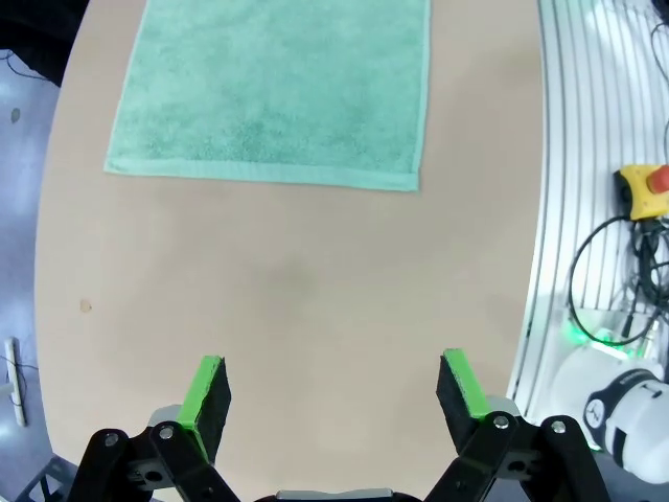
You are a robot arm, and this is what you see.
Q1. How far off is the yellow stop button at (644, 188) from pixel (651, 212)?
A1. Approximately 0.037m.

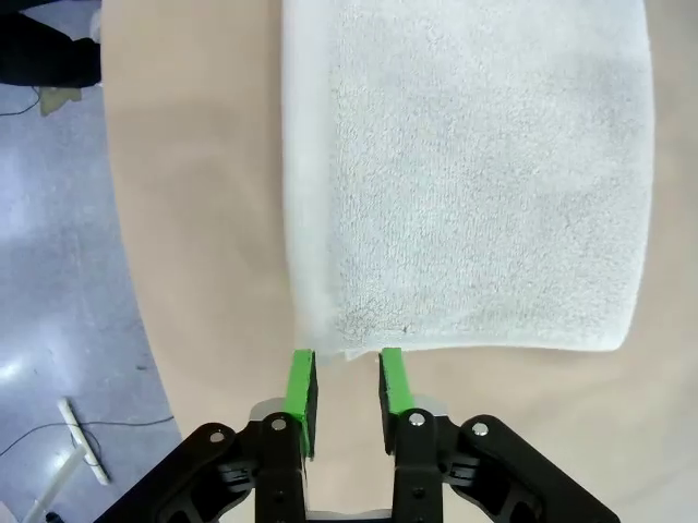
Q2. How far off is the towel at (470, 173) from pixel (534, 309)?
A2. Approximately 0.077m.

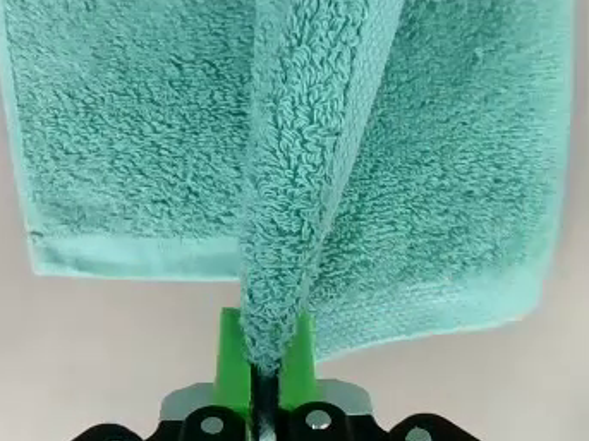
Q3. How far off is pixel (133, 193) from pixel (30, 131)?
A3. Approximately 0.043m.

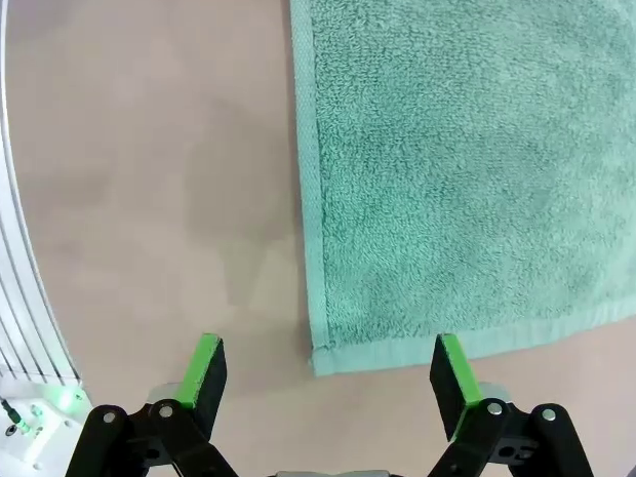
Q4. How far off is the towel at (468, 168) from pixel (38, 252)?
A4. Approximately 0.202m.

